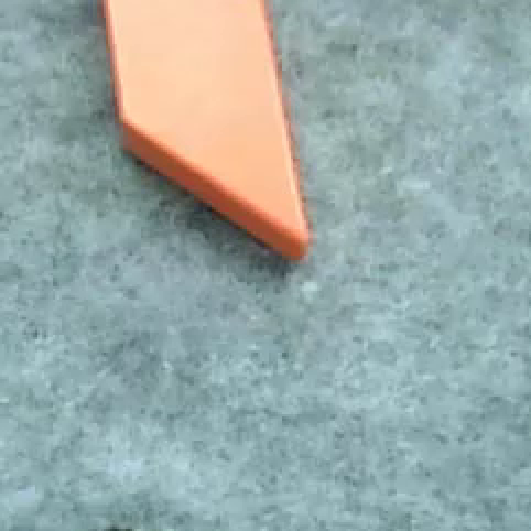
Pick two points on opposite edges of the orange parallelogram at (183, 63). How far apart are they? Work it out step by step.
Physical size ≈ 2.6 cm
Edges: (113, 77), (273, 46)
Size in the image = sqrt((273 - 113)^2 + (77 - 46)^2) = 163 px
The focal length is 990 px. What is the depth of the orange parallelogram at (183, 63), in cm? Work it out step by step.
Depth = focal length * physical size / size in the image = 990 * 2.6 / 163 = 15.8 cm
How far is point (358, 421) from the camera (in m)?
0.148
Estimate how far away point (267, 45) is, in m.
0.157
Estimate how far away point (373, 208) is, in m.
0.157
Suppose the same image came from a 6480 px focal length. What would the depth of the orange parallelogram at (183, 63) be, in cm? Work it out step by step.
Depth = focal length * physical size / size in the image = 6480 * 2.6 / 163 = 103.4 cm
